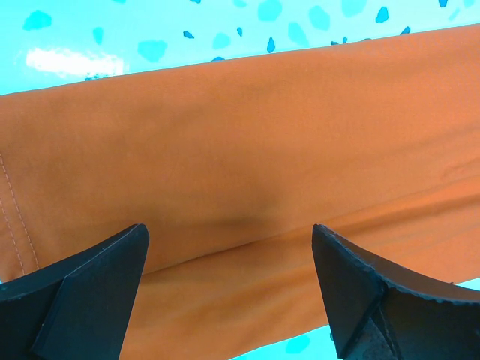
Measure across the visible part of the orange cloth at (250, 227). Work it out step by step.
True span ≈ 19.2 cm
Edge pixels: (226, 60), (267, 343)
Span in pixels = sqrt((267 - 226)^2 + (343 - 60)^2) = 286 px
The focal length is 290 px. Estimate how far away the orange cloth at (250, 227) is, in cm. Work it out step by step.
Distance from the camera = focal length * true span / span in pixels = 290 * 19.2 / 286 = 19.5 cm
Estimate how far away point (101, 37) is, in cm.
15.0
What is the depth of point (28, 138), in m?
0.15
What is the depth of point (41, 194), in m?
0.16
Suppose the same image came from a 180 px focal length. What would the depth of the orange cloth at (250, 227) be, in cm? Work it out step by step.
Distance from the camera = focal length * true span / span in pixels = 180 * 19.2 / 286 = 12.1 cm
